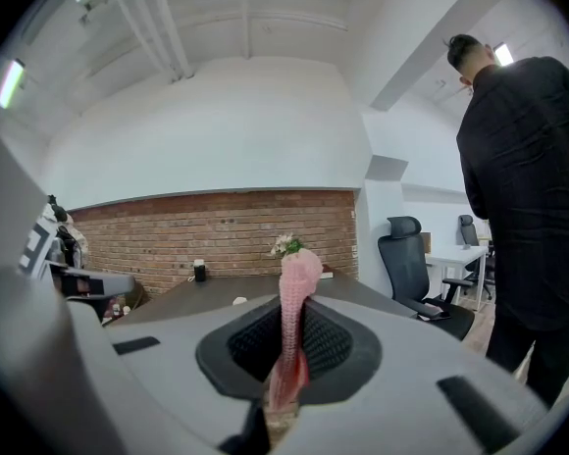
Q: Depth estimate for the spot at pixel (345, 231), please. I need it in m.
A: 1.237 m.
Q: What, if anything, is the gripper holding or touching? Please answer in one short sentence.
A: The gripper is holding a piece of pink, textured fabric.
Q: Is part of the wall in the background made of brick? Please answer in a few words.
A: Yes, it is.
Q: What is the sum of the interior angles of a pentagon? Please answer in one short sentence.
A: The interior angles of a pentagon sum to 540 degrees.
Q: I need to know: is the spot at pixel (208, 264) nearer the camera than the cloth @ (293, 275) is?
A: No.
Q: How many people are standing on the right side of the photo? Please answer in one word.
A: One.
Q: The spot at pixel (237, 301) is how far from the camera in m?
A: 0.601 m.
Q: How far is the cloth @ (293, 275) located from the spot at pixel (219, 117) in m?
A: 1.469 m.
